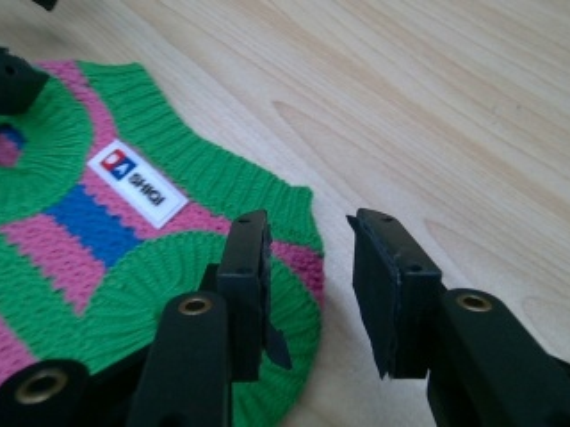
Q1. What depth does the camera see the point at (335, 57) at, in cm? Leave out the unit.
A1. 17.3

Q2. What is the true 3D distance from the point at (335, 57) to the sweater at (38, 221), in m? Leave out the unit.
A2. 0.134

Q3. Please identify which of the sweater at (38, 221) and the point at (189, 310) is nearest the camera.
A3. point at (189, 310)

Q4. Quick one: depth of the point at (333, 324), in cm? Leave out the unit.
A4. 12.1

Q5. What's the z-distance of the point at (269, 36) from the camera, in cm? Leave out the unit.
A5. 17.8

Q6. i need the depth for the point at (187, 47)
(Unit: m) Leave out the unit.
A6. 0.176

